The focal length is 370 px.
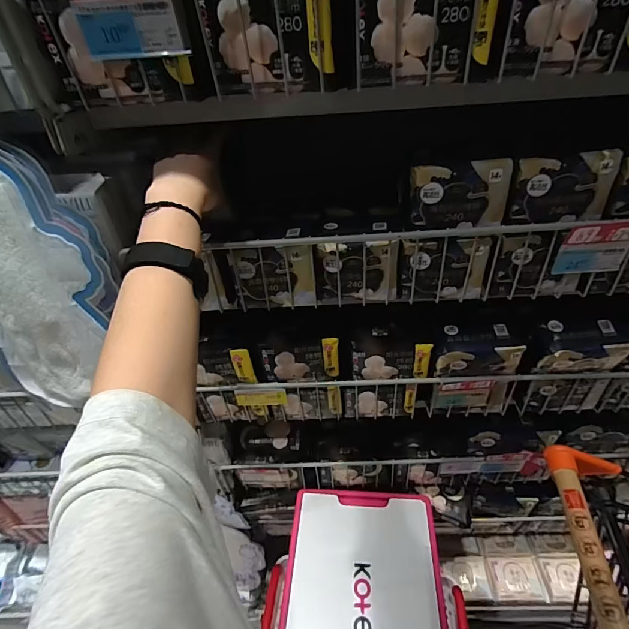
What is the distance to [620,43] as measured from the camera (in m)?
0.295

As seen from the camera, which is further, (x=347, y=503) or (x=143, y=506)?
(x=347, y=503)

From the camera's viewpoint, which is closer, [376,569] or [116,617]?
[116,617]

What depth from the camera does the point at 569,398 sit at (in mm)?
609

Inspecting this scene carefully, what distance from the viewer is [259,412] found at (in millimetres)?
650

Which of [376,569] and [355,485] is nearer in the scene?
[376,569]

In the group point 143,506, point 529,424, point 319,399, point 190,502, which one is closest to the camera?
point 143,506

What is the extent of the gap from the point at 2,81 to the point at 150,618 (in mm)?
425

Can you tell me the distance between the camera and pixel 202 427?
69.4 cm

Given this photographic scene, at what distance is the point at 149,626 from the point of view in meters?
0.168

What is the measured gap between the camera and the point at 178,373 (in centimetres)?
26.9

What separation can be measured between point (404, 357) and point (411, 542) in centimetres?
41.0

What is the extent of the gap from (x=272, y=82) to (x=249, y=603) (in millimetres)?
1178

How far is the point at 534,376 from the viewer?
0.572m

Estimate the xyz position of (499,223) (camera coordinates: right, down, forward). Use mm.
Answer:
(211, -105, 415)

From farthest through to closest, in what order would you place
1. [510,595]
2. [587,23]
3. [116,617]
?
[510,595] → [587,23] → [116,617]

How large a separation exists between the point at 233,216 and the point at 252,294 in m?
0.111

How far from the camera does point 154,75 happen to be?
0.324m

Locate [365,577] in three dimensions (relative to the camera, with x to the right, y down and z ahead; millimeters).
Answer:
(93, 469, 702)

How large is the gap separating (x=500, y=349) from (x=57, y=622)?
52.1 cm

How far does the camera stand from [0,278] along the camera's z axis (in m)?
0.419

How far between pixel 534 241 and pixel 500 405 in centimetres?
31.9

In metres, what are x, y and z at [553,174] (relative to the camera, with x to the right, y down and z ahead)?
(0.252, -0.149, 0.379)
